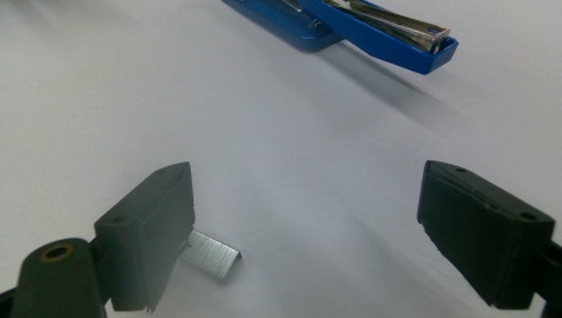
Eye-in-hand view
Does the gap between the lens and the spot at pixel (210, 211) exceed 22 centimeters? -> No.
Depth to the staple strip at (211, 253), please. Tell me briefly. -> Close to 12.5 centimeters.
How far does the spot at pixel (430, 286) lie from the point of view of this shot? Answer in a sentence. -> The camera is 11.4 centimeters from the spot at pixel (430, 286).
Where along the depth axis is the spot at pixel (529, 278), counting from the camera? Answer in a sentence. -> It's roughly 6.5 centimeters from the lens.
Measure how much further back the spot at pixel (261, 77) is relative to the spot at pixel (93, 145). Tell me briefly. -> 3.0 centimeters behind.
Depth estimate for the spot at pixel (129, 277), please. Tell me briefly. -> Estimated at 6.4 centimeters.
